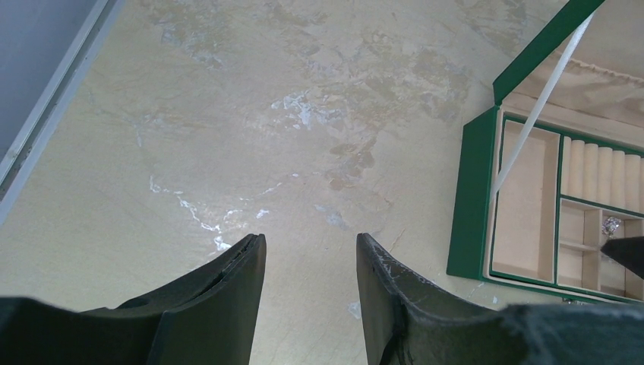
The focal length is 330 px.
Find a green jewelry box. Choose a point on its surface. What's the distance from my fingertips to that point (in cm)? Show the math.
Where the fingertips would meet: pixel (309, 241), depth ≈ 14.8 cm
Green jewelry box: pixel (533, 230), depth ≈ 31.8 cm
Ahead = object depth − fingertip depth = 31.8 − 14.8 = 17.0 cm
Right of the fingertips ≈ 21.1 cm
Down from the fingertips ≈ 1.8 cm
Total distance = √(ahead² + right² + down²) = √(17.0² + 21.1² + 1.8²) = 27.2 cm
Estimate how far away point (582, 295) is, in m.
0.297
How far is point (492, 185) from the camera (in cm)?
30.1
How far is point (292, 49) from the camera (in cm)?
36.4
